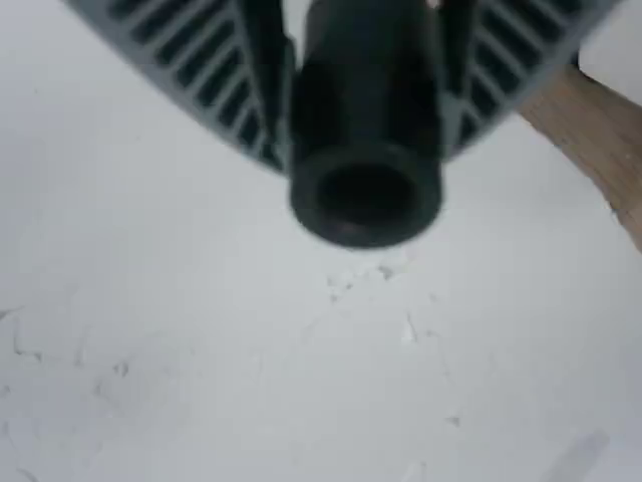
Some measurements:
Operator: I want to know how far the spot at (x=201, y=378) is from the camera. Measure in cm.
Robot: 25.9 cm
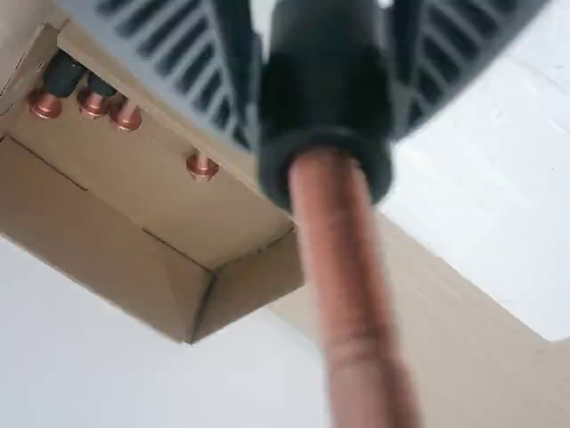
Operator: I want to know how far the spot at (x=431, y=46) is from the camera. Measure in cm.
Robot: 9.1 cm
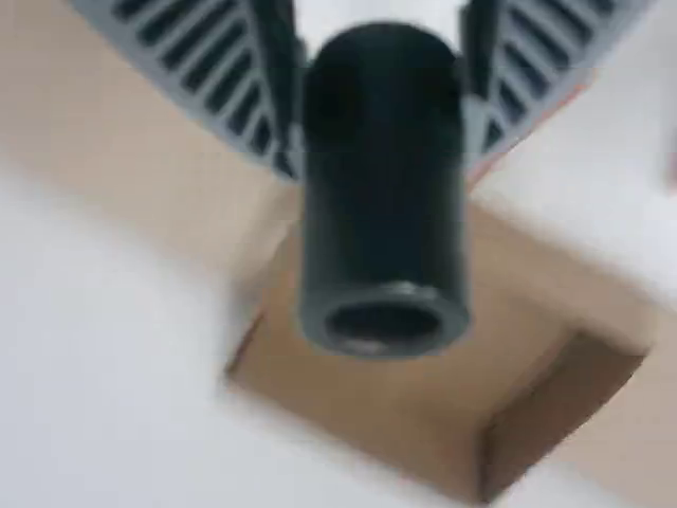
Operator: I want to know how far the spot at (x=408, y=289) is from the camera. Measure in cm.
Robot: 9.7 cm
